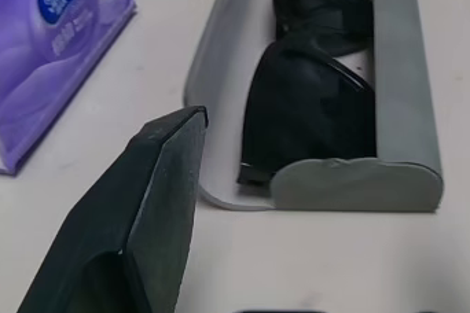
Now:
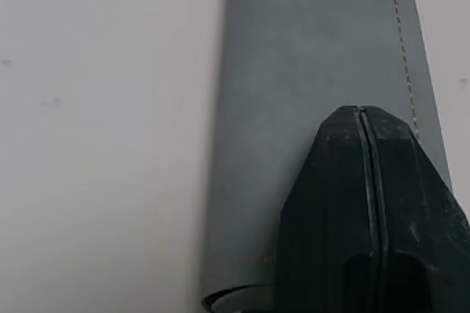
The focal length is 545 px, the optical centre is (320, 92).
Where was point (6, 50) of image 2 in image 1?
[139, 61]
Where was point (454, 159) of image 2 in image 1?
[448, 124]
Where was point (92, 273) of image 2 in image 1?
hidden
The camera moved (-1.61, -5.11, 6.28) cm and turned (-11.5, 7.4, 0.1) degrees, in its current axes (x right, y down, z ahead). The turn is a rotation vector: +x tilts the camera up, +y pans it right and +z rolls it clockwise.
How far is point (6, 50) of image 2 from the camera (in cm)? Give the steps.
In image 1: (139, 61)
Lens distortion: small
Corrected for the turn = (139, 61) rotated by (11.5, -7.4, -0.1) degrees = (49, -56)
Parallax in y = -56 - 50 = -106 px
Pixels from centre = -56 - 92 = -148 px
Depth = (focal length × move down - pixels from centre × move ahead) / parallax = (545 × (-5.11) - (-148) × 6.28) / (-106) = (-2784.95 - (-929.44)) / (-106) = -1855.51 / (-106) = 17.5 cm
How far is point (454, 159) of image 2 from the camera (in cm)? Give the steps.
In image 1: (448, 124)
Lens distortion: small
Corrected for the turn = (448, 124) rotated by (11.5, -7.4, -0.1) degrees = (376, 14)
Parallax in y = 14 - 159 = -145 px
Pixels from centre = 14 - 92 = -78 px
Depth = (focal length × move down - pixels from centre × move ahead) / parallax = (545 × (-5.11) - (-78) × 6.28) / (-145) = (-2784.95 - (-489.84)) / (-145) = -2295.11 / (-145) = 15.8 cm
